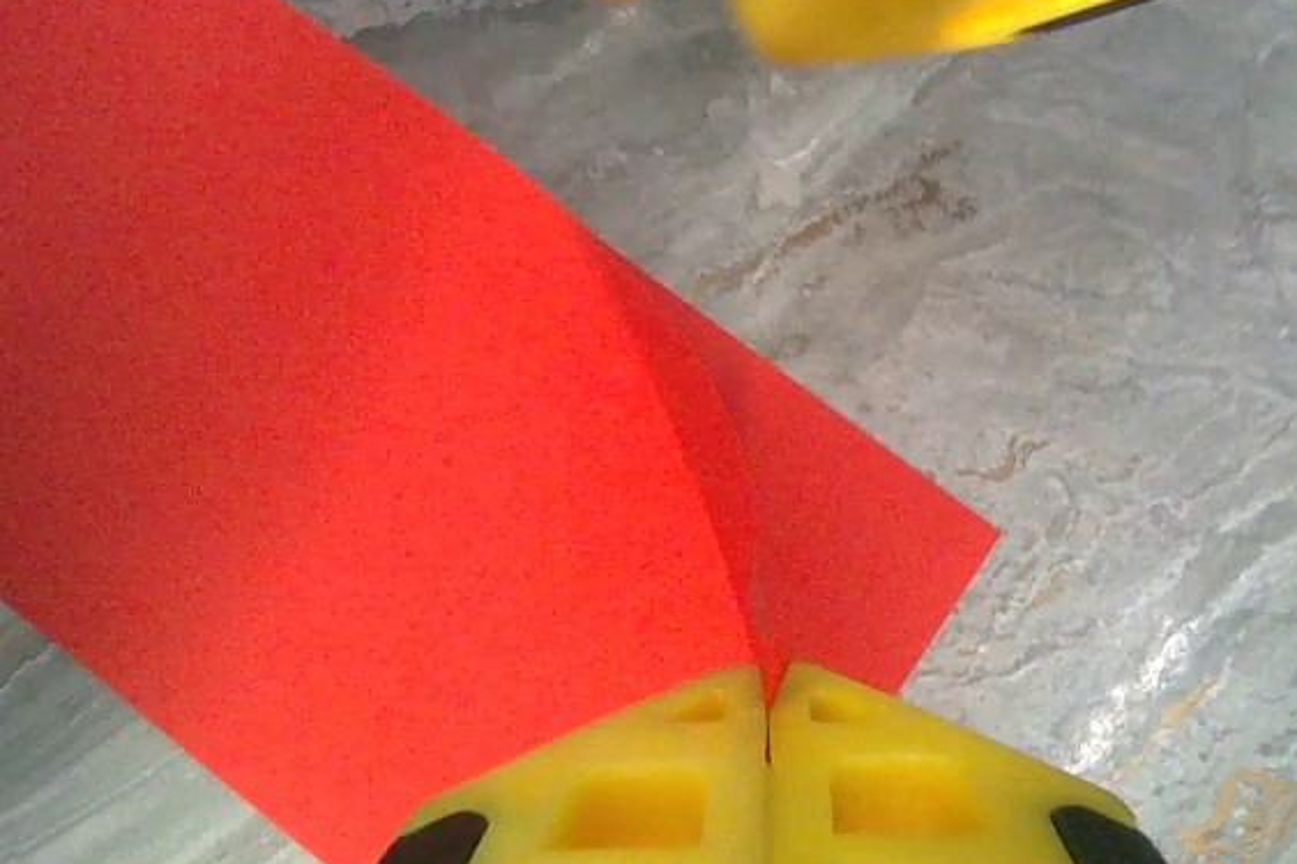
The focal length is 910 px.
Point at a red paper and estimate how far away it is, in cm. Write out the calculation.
Location: (385, 484)
Edges: (120, 691), (512, 171)
Span in the image = √((512 − 120)² + (691 − 171)²) = 651 px
Physical span ≈ 9.9 cm
Distance from the camera = focal length × physical span / span in the image = 910 × 9.9 / 651 = 13.8 cm
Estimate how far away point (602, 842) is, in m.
0.070
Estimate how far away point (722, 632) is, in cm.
14.0
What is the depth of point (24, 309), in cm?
14.1
